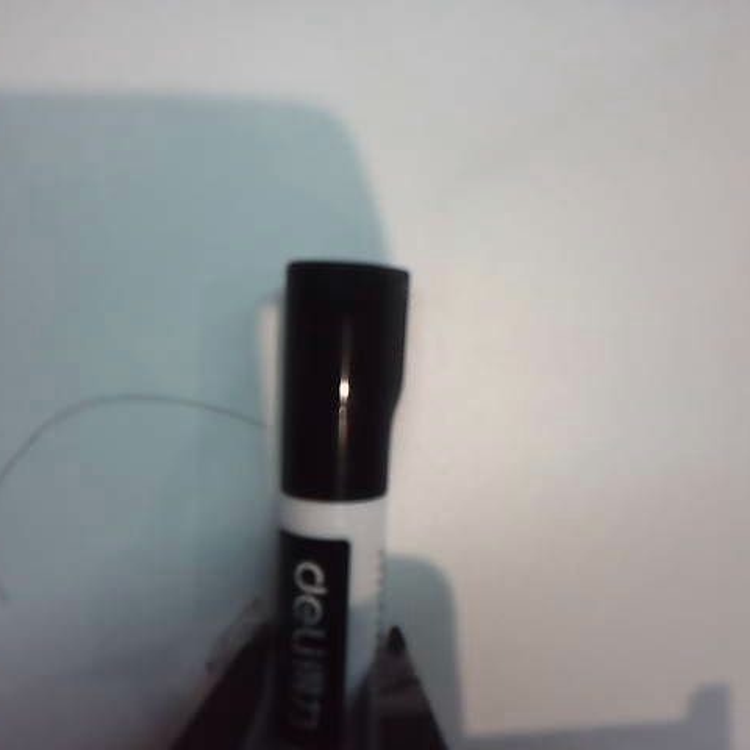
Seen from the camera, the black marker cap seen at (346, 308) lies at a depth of 79 millimetres.
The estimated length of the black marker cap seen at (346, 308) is 27 millimetres.
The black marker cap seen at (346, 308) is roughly 13 millimetres across.
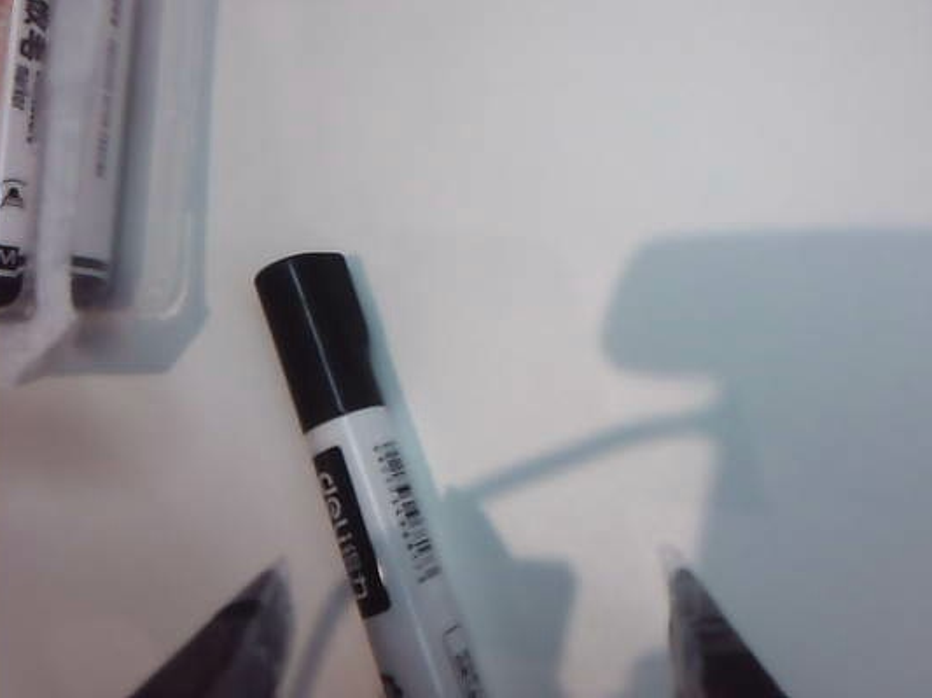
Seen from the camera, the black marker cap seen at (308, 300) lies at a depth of 141 millimetres.
